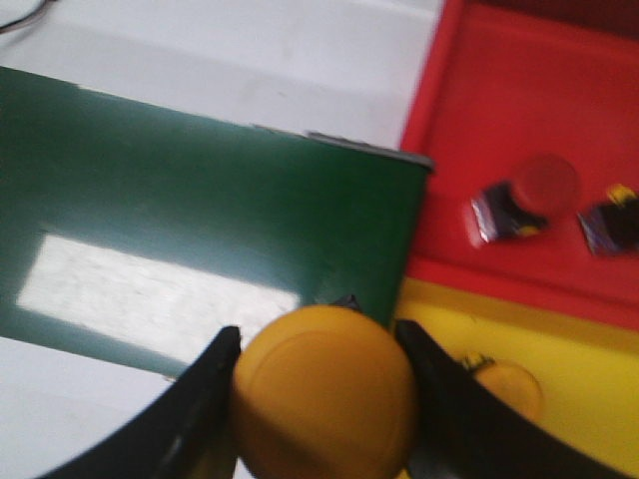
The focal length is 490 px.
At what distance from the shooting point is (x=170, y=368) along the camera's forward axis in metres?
0.260

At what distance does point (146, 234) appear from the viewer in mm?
275

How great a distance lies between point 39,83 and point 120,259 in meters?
0.118

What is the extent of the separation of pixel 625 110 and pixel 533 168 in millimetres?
152

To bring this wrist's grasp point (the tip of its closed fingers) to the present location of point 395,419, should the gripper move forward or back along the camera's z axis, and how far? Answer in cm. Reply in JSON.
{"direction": "back", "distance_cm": 2.7}

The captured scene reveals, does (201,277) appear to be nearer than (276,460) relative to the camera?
No

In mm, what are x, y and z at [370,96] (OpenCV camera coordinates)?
(41, -99, 370)

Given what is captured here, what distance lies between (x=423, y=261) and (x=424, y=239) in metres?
0.036

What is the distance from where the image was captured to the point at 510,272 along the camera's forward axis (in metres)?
0.339

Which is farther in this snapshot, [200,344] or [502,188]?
[502,188]

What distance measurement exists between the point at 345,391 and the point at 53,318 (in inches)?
8.98

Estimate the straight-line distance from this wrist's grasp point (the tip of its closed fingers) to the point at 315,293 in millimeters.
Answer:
153

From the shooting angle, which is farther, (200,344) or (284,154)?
(284,154)

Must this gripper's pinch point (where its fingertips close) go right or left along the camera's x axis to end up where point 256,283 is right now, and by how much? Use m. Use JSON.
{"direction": "left", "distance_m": 0.036}

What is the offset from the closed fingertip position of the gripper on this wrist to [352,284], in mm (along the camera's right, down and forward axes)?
(17, -1, 155)

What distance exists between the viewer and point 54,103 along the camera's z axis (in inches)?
11.40

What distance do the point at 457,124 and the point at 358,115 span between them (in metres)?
0.073

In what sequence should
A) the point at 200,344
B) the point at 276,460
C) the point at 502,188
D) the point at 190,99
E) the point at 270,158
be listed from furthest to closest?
the point at 190,99, the point at 502,188, the point at 270,158, the point at 200,344, the point at 276,460

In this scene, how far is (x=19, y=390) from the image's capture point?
12.73 inches

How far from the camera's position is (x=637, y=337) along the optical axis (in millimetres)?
324

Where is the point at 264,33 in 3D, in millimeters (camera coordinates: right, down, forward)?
(-40, -150, 380)

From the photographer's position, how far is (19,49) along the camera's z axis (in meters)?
0.374

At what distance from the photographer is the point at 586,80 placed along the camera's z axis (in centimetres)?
37.5

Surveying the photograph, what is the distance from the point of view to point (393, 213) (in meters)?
0.279

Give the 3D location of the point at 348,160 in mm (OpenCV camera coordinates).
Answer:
(19, -39, 285)

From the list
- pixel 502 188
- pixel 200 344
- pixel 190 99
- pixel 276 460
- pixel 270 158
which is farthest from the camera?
pixel 190 99

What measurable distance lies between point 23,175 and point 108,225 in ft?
0.189
